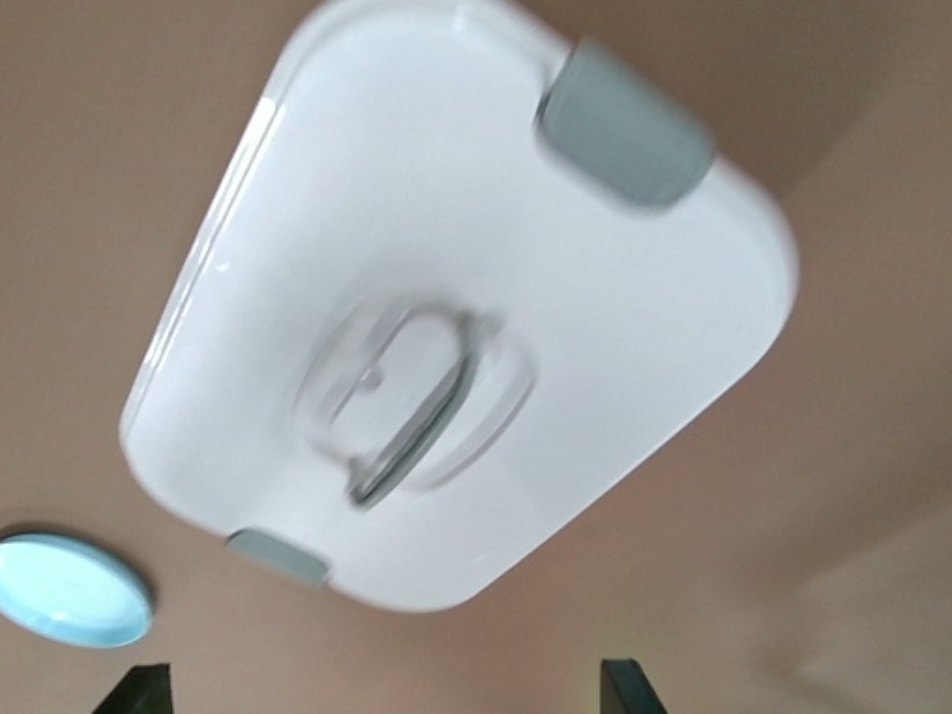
Figure out the distance from the fingertips to the green component located at 604,117. Approx. 0.199 m.
